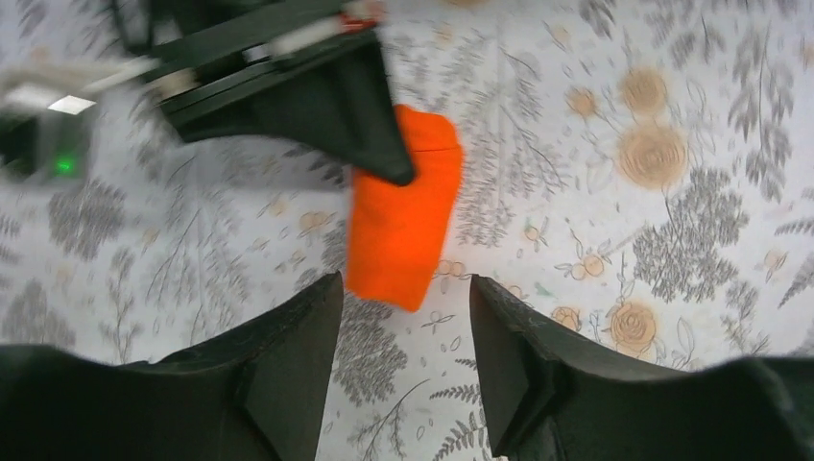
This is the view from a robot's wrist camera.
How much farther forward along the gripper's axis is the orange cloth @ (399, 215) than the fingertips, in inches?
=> 3 in
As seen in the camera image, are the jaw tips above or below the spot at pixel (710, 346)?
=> above
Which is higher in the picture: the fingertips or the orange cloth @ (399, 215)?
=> the orange cloth @ (399, 215)
